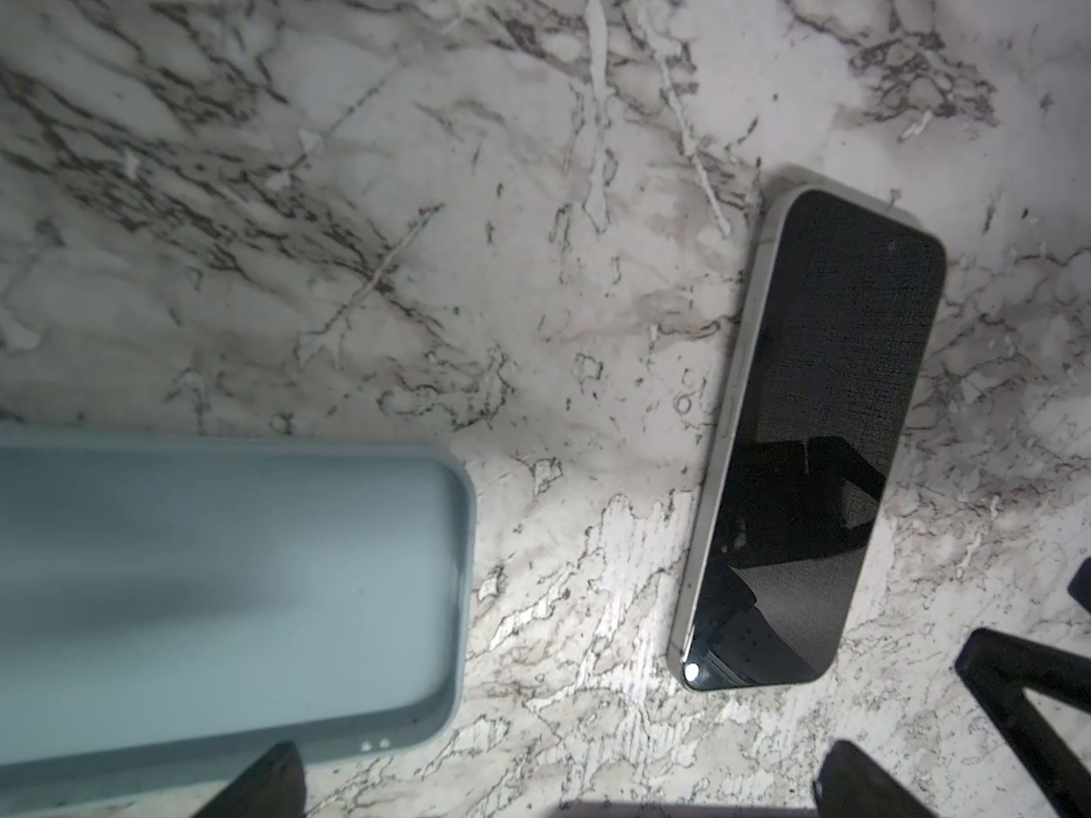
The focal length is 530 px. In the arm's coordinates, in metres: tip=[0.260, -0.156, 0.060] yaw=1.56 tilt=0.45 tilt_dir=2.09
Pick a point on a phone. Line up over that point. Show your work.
Phone: at (847, 273)
Going straight down, the gripper lands at: (473, 626)
Error right in the image ~ 0.113 m
Error up in the image ~ 0.089 m
Image right, in the arm's axes = (cos(yaw), sin(yaw)) = (cos(1.56), sin(1.56)) = (0.011, 1.000)
Image up, in the arm's axes = (-sin(yaw), cos(yaw)) = (-1.000, 0.011)
Move = error right * image right + error up * image up = 0.113 * (0.011, 1.000) + 0.089 * (-1.000, 0.011) = (-0.088, 0.114) m
New position = tip + move = (0.260, -0.156) + (-0.088, 0.114) = (0.172, -0.042) m
Length of the move = sqrt((-0.088)**2 + 0.114**2) = 0.144 m
Lined up before the move (within 0.02 m)? 0.144 >= 0.02, so no
